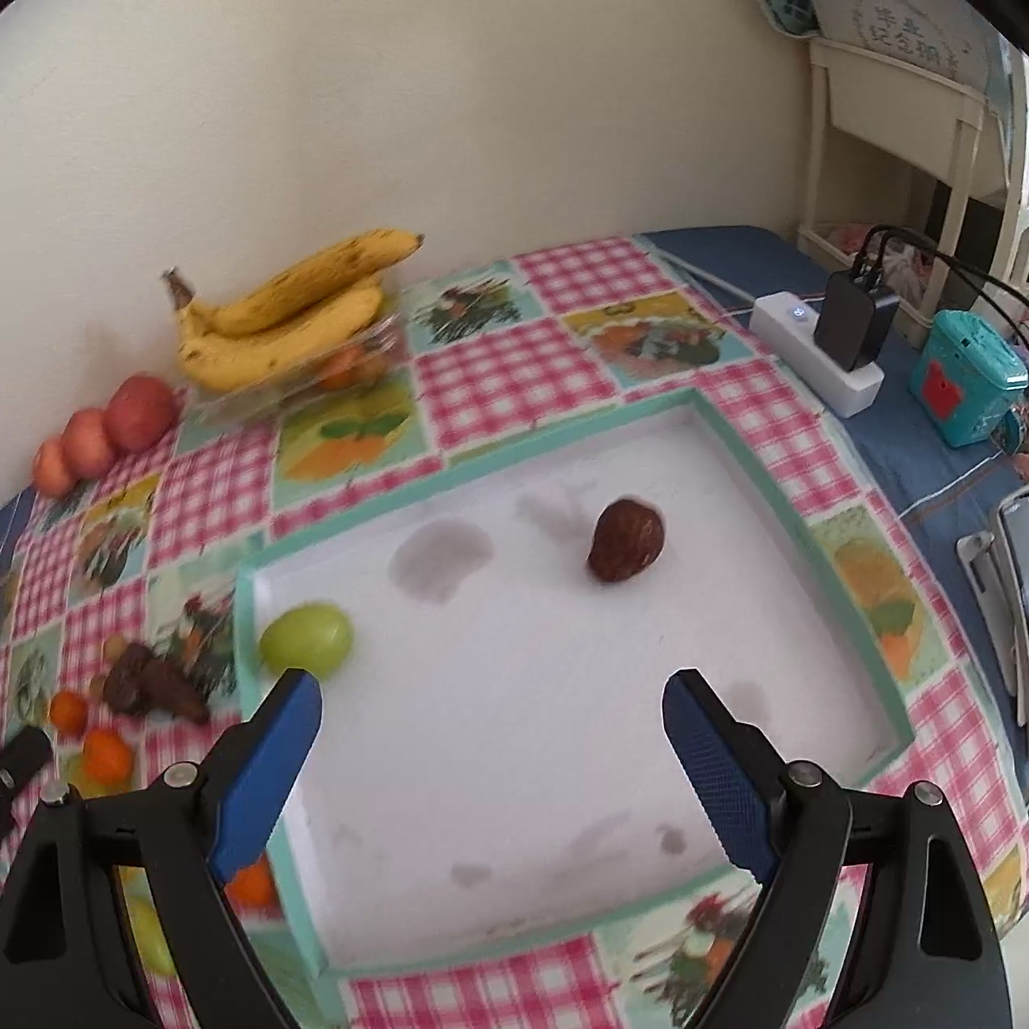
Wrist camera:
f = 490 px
Is the dark brown fruit at (x=626, y=541) narrow enough to grasp if the fingers open to 2 cm?
Answer: no
In the image, is the white tray at (x=834, y=712) up or down from the dark brown fruit at (x=626, y=541)?
Answer: down
Considering only horizontal position, should the green fruit at (x=307, y=638) be moved right or left to be centred in the frame?
Answer: right
Taking the green fruit at (x=307, y=638) as the fixed target, in which direction, right or left, must the white tray at (x=834, y=712) travel within the frame?
Answer: left
In the camera's frame, what displacement brings the green fruit at (x=307, y=638) to where the dark brown fruit at (x=626, y=541) is? Give left/right, up/down and forward/back.
Answer: right by 15.0 cm; up by 4.6 cm; forward by 0.2 cm
